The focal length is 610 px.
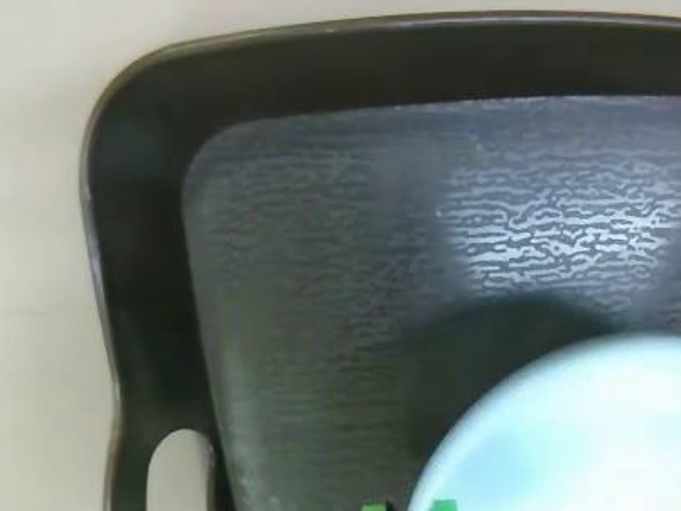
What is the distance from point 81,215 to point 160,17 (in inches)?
2.26

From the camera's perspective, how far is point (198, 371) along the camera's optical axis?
172 mm

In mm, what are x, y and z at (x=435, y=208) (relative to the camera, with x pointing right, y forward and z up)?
(27, 170, 13)

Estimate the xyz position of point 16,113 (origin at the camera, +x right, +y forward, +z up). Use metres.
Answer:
(-0.089, 0.150, 0.041)

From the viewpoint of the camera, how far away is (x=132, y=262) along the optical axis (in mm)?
164

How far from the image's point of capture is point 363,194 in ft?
0.552

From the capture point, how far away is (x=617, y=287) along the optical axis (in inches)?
7.02

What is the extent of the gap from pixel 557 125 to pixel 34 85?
14.8 cm

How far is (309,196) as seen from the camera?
16.7 cm

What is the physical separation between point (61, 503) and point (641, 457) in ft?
0.581

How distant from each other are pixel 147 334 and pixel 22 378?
42 mm

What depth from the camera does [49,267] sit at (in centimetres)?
15.9

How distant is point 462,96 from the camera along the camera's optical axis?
0.166 metres

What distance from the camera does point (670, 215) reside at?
17.5 centimetres

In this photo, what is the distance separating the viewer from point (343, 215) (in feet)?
0.553

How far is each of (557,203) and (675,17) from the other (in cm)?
7.4

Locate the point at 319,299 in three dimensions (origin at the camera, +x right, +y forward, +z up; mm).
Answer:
(-6, 171, -12)

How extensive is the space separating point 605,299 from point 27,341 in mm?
176
